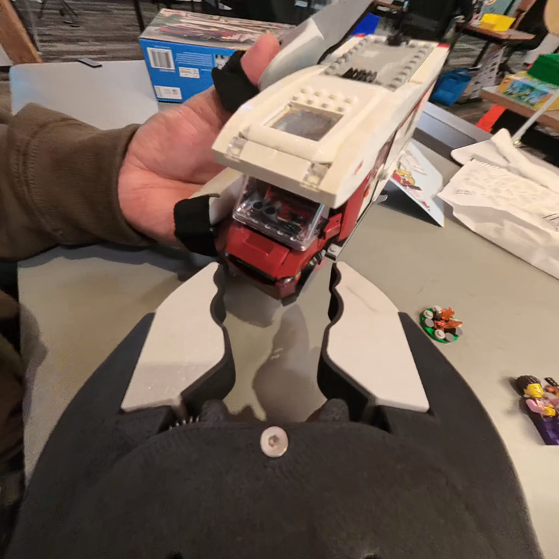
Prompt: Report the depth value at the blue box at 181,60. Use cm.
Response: 35.7 centimetres.

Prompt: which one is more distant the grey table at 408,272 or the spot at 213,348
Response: The grey table at 408,272.

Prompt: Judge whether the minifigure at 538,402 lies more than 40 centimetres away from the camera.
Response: No.

